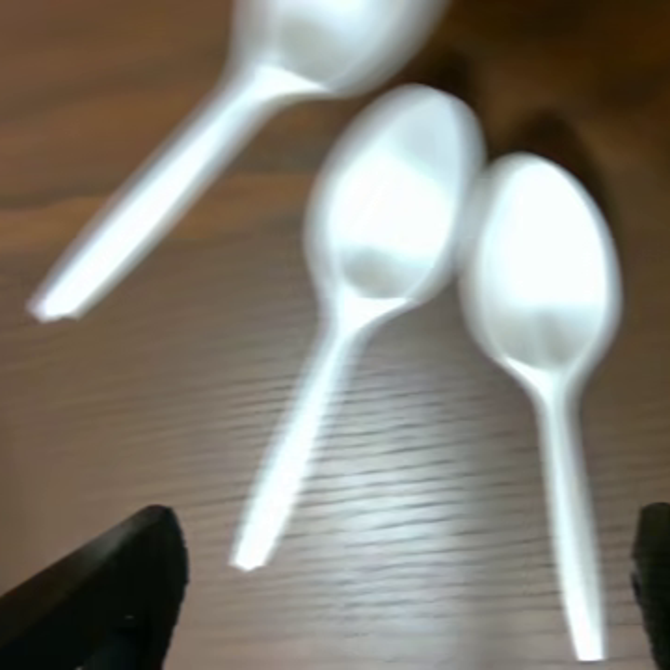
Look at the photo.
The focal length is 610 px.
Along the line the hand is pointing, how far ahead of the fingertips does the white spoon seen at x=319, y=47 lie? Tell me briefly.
10.2 cm forward.

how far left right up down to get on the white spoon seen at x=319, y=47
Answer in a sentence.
Correction is 2.1 cm left and 7.4 cm up.

